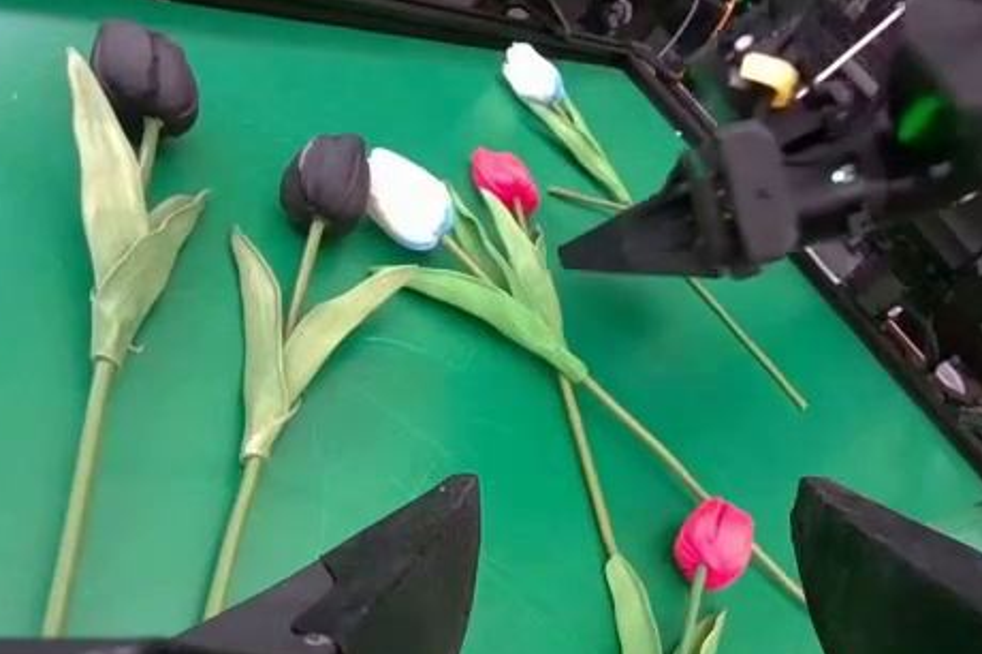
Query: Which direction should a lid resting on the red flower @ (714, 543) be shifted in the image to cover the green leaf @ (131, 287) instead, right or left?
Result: Left.
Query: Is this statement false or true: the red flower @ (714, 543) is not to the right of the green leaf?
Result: False.
